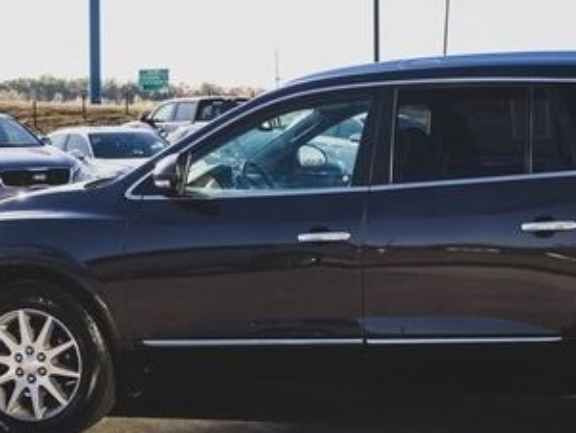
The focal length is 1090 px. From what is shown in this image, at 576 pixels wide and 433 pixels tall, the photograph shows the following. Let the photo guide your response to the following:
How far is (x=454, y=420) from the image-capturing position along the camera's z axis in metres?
5.69

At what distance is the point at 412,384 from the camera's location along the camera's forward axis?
5041mm

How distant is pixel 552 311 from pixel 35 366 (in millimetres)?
2527

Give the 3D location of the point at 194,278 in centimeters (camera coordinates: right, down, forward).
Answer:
(-44, 29, 527)

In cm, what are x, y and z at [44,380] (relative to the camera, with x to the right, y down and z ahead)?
(-118, 80, 553)

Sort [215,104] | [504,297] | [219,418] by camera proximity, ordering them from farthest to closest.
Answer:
[215,104] → [219,418] → [504,297]

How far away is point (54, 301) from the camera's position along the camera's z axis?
18.0 ft

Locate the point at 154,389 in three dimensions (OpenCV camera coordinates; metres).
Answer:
(-0.64, 0.84, 5.42)

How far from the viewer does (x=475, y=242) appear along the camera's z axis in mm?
4894

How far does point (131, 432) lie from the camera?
567cm

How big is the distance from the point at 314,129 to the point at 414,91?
525 millimetres

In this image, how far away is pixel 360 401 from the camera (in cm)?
610

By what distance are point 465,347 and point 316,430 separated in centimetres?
103

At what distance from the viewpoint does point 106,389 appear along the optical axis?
545 cm

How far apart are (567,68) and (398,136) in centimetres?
86

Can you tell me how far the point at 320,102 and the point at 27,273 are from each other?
65.0 inches

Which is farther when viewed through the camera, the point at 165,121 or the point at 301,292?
the point at 165,121

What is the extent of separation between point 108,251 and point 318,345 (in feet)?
3.69

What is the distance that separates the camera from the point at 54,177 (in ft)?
47.4

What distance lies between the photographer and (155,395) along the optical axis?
546 cm

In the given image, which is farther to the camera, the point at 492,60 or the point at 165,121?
the point at 165,121

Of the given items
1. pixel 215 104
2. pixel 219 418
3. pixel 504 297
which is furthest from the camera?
pixel 215 104

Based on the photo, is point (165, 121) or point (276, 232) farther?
point (165, 121)
